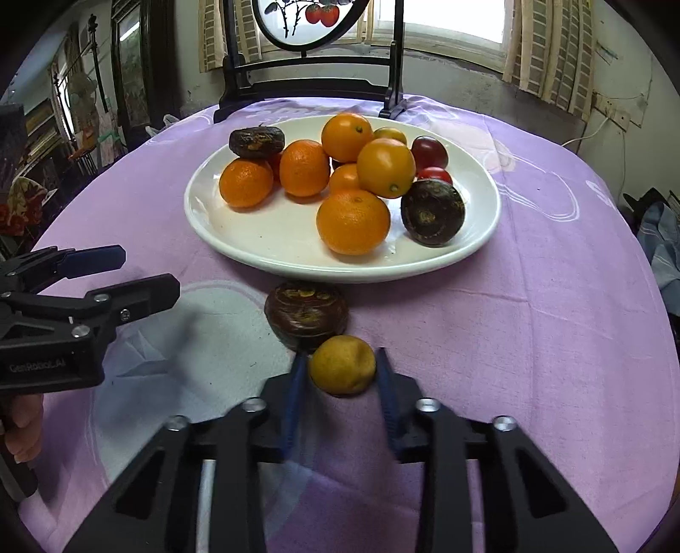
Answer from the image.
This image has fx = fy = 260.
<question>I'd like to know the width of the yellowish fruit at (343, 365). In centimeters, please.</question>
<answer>2.9</answer>
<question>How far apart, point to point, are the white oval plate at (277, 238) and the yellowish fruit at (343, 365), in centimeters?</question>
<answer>10.2</answer>
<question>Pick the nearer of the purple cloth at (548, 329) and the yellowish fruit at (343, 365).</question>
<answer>yellowish fruit</answer>
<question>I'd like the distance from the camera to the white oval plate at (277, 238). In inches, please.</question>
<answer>6.7</answer>
